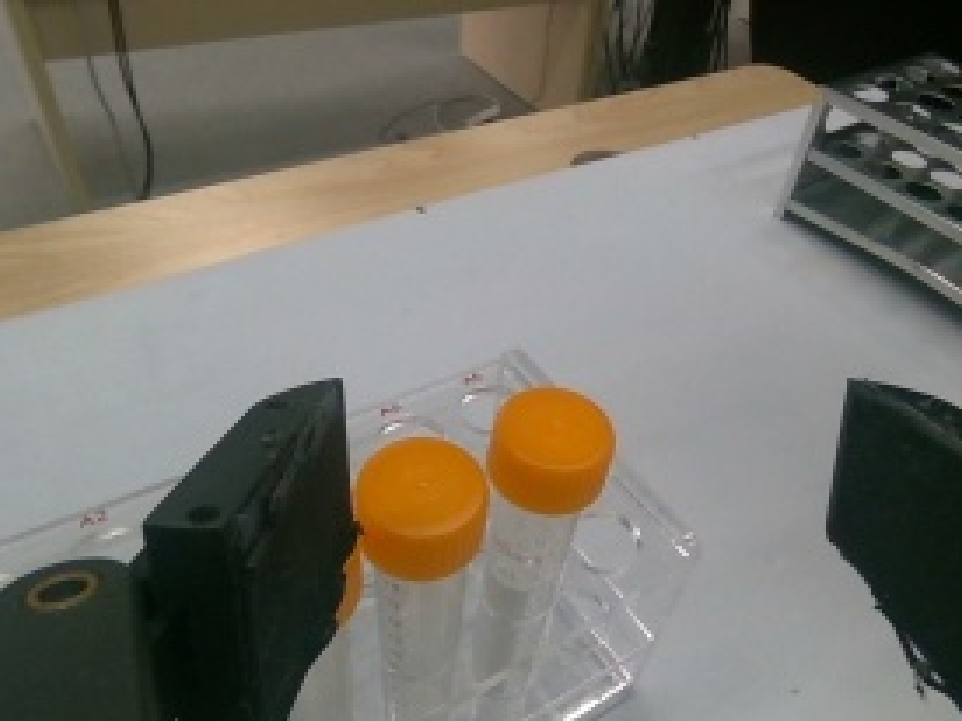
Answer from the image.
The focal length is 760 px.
### Would the orange cap @ (418, 488) make it through a 0.05 m-wide passage? Return a boolean.
True

### Estimate how far from the lens the orange cap @ (418, 488) is.
0.117 m or so.

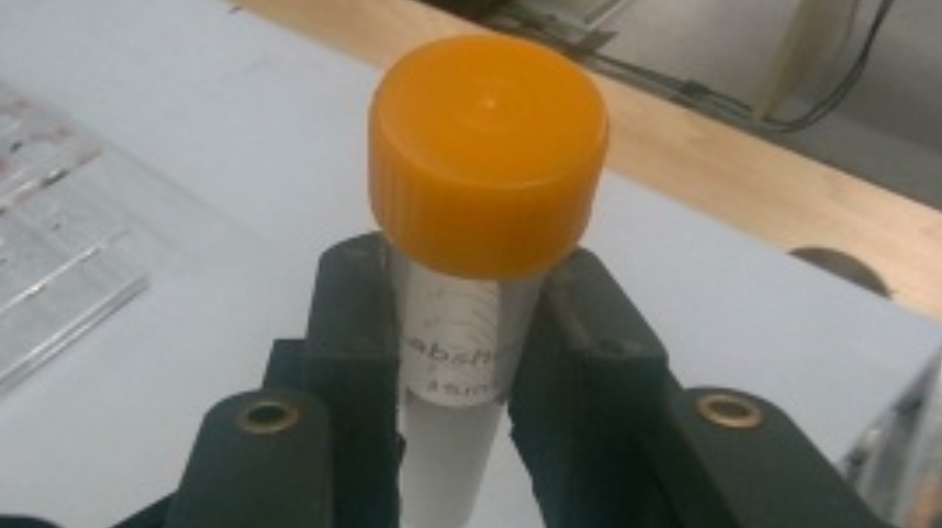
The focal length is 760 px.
### Estimate how far from the lens the orange cap @ (488, 110) is.
0.060 m or so.

